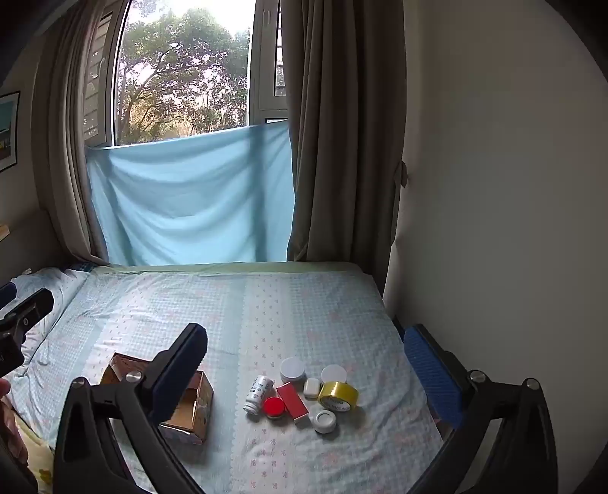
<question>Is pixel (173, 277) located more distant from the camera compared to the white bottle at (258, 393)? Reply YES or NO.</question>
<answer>YES</answer>
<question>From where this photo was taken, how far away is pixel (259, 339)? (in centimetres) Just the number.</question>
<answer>71.5</answer>
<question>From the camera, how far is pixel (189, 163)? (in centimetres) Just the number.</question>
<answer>101.5</answer>
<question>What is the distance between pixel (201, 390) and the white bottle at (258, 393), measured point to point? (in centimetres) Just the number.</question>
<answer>14.6</answer>
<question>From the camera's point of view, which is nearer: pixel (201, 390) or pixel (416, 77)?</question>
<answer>pixel (201, 390)</answer>
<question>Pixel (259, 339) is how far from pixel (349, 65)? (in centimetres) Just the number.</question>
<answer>107.0</answer>
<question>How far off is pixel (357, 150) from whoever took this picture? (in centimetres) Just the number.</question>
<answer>87.3</answer>
